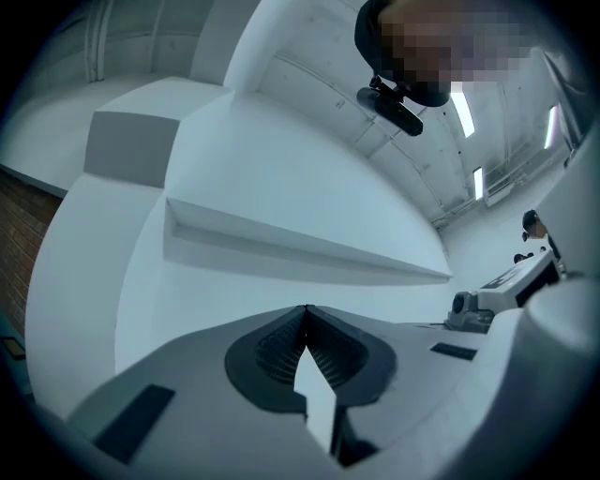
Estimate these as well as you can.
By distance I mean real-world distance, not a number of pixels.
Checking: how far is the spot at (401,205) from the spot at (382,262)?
~1222 mm
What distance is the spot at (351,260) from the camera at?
~816 mm
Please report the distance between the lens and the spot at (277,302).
~514 mm
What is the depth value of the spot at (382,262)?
~881 mm
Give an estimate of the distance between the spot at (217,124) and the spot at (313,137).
~794 mm
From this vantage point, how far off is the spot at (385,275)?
~969 mm
